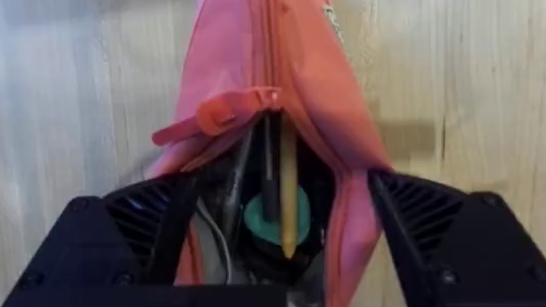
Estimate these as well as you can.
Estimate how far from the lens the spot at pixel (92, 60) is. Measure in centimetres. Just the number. 25.4
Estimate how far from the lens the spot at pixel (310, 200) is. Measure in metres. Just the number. 0.238
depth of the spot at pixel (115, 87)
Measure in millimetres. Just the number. 256
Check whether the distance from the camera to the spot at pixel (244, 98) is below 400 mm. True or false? True.
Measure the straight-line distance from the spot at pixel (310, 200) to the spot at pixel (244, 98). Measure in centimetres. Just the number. 8.2
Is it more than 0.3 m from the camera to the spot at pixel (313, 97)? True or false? False.
